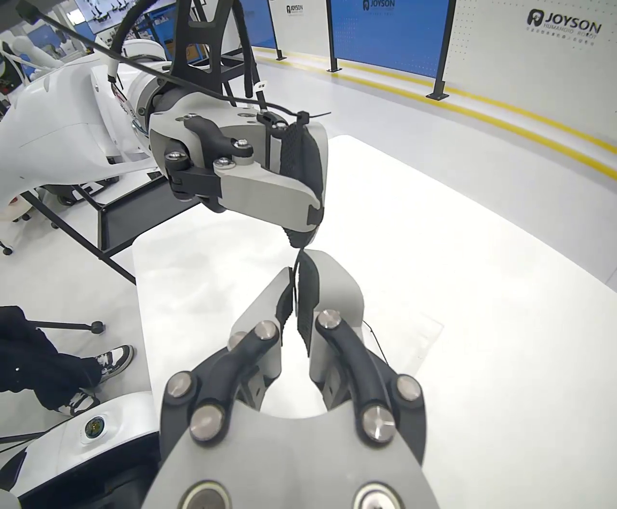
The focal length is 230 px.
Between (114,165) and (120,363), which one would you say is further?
(120,363)

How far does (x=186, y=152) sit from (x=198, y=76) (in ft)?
0.275

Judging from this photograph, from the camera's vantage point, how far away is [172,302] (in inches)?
14.64

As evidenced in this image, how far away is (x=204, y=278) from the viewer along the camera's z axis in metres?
0.390

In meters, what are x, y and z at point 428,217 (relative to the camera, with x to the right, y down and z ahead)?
(0.219, -0.058, 0.403)

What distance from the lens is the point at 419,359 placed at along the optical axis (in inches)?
10.92

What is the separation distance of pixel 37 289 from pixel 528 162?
9.705ft

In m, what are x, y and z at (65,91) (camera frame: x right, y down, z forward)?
(-0.211, -0.144, 0.193)

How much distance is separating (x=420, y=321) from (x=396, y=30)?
1.720 meters

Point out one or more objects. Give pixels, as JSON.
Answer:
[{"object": "clear plastic sheet", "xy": [414, 331]}]

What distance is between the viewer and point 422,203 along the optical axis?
1.389 ft

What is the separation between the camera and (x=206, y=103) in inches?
5.69

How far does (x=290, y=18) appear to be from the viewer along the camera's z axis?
196.6cm

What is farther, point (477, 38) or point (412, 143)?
point (412, 143)

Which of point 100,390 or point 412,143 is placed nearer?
point 100,390

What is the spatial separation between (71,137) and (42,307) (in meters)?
1.696

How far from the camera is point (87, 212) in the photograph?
1701mm

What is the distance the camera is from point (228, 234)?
1.440 feet
